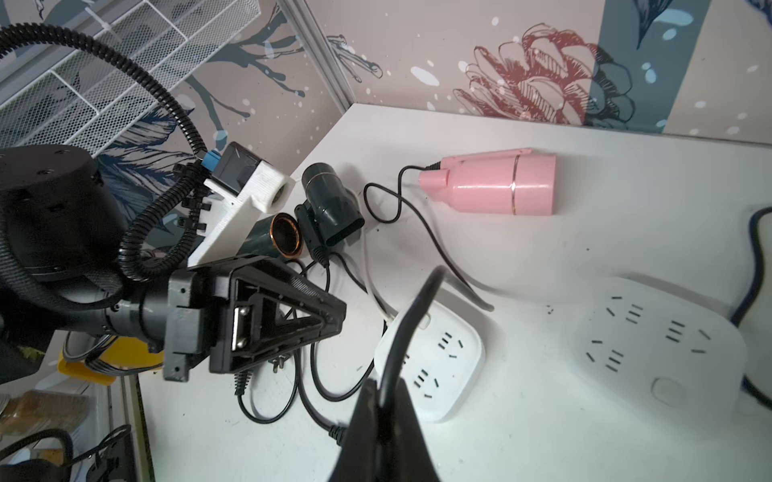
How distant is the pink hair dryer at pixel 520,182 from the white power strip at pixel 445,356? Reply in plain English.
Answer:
A string stretched from the white power strip at pixel 445,356 to the pink hair dryer at pixel 520,182 would measure 0.193 m.
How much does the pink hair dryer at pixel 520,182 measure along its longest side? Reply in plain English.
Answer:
Based on the photo, the length of the pink hair dryer at pixel 520,182 is estimated at 0.152 m.
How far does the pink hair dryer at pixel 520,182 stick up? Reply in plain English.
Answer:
The pink hair dryer at pixel 520,182 stands 0.067 m high.
